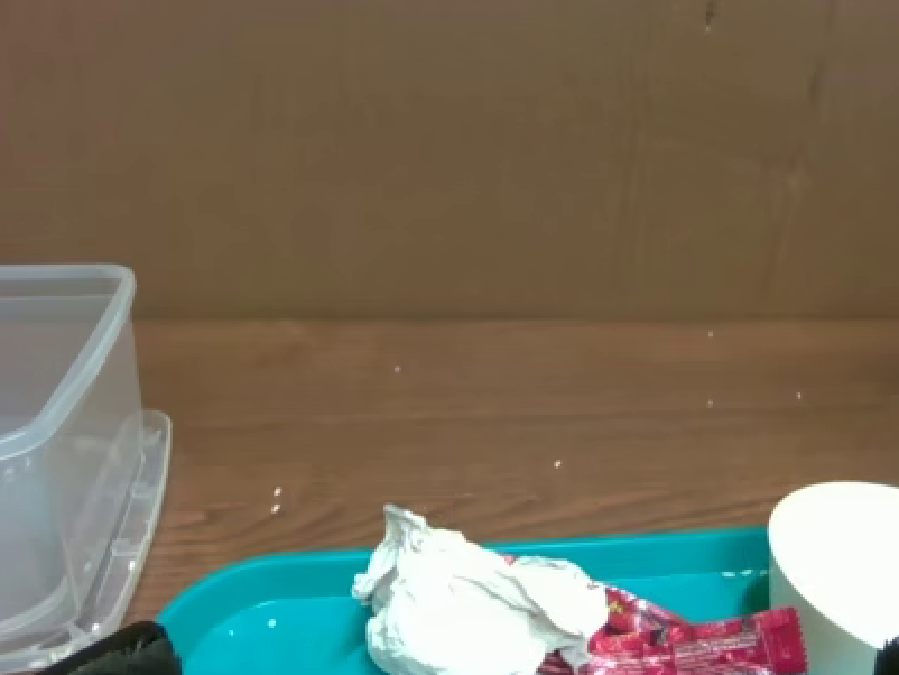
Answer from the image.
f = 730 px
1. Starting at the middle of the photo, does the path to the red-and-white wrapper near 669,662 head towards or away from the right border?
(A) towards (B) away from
A
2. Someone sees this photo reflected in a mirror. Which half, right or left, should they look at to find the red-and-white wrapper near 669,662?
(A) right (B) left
B
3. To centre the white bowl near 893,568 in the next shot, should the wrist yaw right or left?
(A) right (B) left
A
